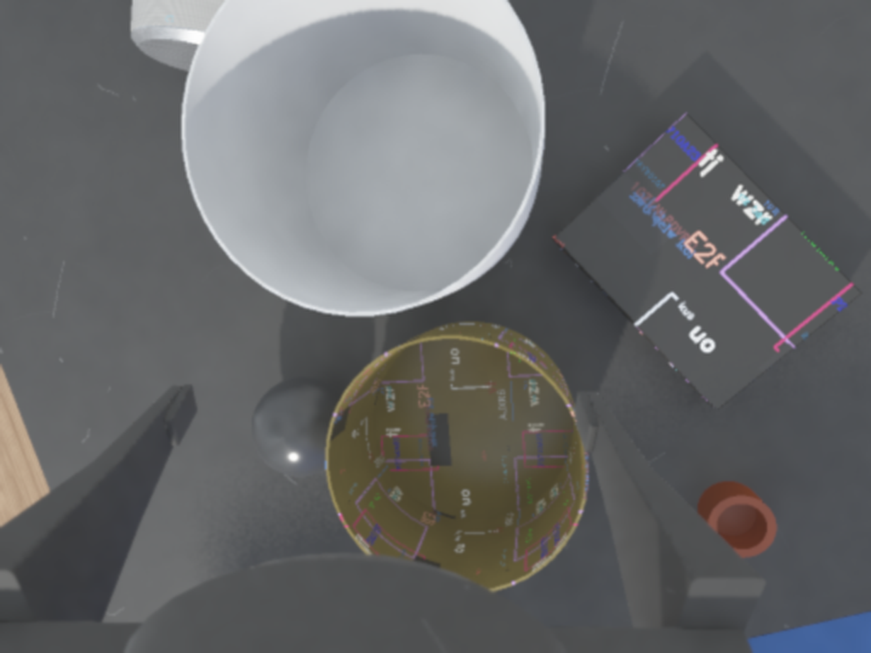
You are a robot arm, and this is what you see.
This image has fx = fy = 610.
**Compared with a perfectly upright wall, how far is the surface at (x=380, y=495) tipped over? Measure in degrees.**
~1°

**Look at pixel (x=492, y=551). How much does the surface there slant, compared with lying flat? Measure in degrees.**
~89°

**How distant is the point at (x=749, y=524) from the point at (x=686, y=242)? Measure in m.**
~0.16m

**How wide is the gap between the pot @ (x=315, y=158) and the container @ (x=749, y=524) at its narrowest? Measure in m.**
~0.17m

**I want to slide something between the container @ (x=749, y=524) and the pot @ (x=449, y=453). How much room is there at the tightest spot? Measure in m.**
~0.07m

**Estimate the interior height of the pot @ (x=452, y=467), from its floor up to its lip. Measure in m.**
~0.08m

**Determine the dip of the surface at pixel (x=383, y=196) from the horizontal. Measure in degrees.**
~0°

